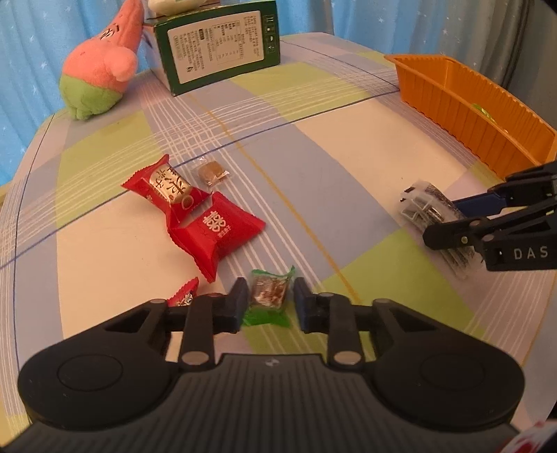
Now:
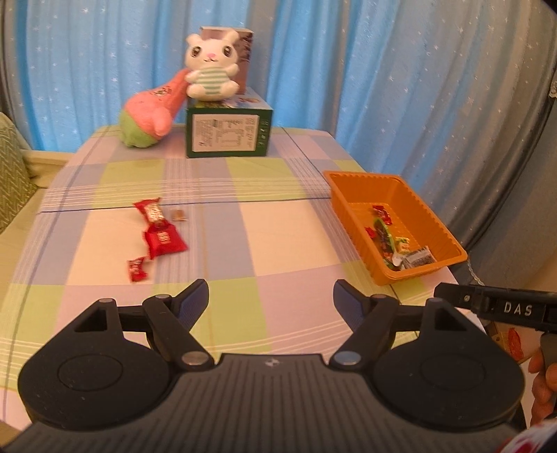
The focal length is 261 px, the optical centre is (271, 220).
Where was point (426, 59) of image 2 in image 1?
out of view
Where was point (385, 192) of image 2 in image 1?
[443, 76]
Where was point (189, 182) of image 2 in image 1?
[197, 121]
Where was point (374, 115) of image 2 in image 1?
[365, 6]
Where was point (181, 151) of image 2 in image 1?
[161, 91]
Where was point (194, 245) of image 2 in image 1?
[272, 213]
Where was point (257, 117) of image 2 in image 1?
[257, 13]
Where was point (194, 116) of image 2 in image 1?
[169, 32]
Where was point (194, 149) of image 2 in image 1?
[181, 80]
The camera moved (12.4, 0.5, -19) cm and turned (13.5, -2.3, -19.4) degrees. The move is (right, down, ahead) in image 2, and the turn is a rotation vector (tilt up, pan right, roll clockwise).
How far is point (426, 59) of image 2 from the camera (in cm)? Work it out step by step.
Same point in image 1: out of view, so can't triangulate
Estimated depth ≈ 70.4 cm
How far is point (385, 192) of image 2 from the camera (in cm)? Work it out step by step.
Same point in image 1: (443, 76)
Lens distortion: too large to triangulate
Estimated depth ≈ 56.8 cm
